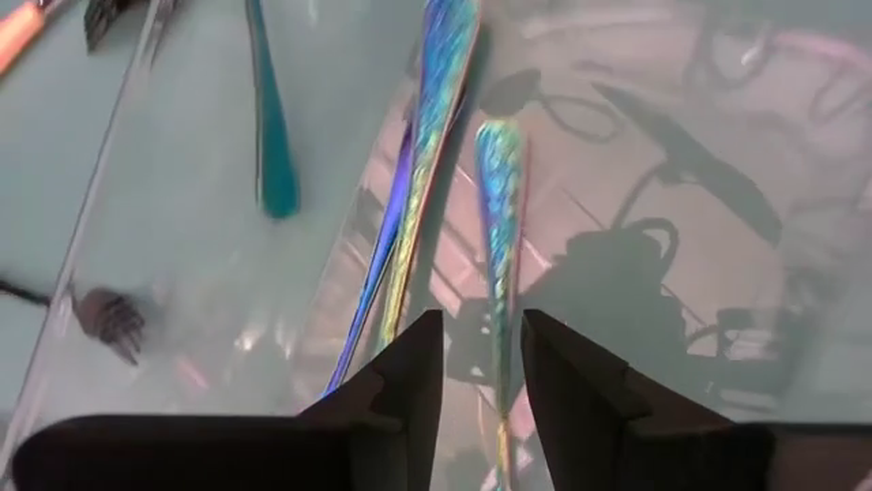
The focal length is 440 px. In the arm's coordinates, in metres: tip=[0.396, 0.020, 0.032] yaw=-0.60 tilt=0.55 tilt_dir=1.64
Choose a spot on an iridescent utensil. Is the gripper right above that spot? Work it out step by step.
Iridescent utensil: pixel (500, 232)
Going straight down, the gripper lands at: (509, 317)
Gap right in the image ≈ -0.001 m
Gap up in the image ≈ 0.027 m
Image right, in the arm's axes = (cos(yaw), sin(yaw)) = (cos(-0.60), sin(-0.60)) = (0.825, -0.565)
Image up, in the arm's axes = (-sin(yaw), cos(yaw)) = (0.565, 0.825)
Move = gap right × image right + gap up × image up = -0.001 × (0.825, -0.565) + 0.027 × (0.565, 0.825) = (0.014, 0.023) m
Goal = tip + move = (0.396, 0.020) + (0.014, 0.023) = (0.410, 0.043) m
Distance to move = √(0.014² + 0.023²) = 0.027 m
Lined up (within 0.02 m)? 0.027 ≥ 0.02, so no
